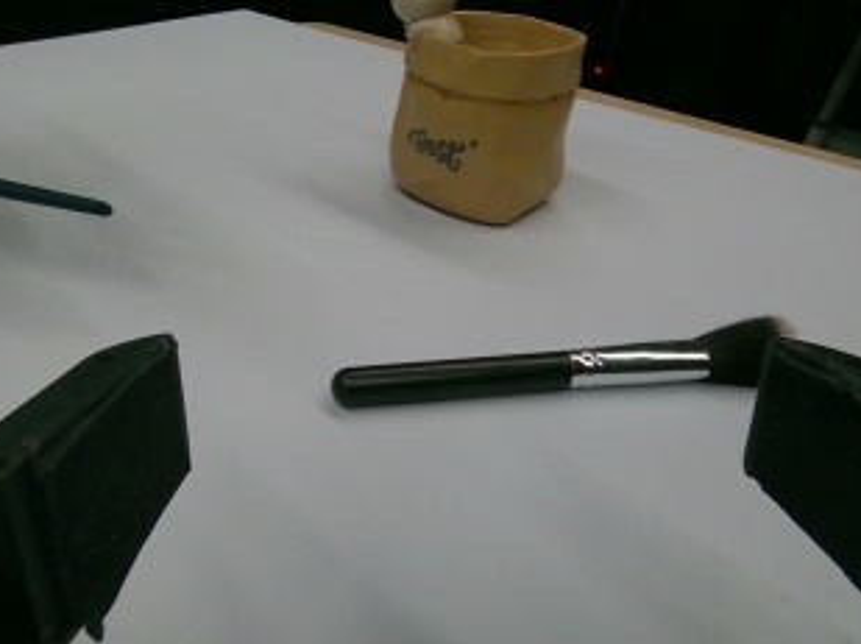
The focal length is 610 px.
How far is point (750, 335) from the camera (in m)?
0.20
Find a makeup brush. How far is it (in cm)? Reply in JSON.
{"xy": [714, 358], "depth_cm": 19.3}
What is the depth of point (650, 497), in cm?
16.4
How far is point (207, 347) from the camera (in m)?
0.21
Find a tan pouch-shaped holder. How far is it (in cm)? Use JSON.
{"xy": [489, 90], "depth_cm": 24.6}
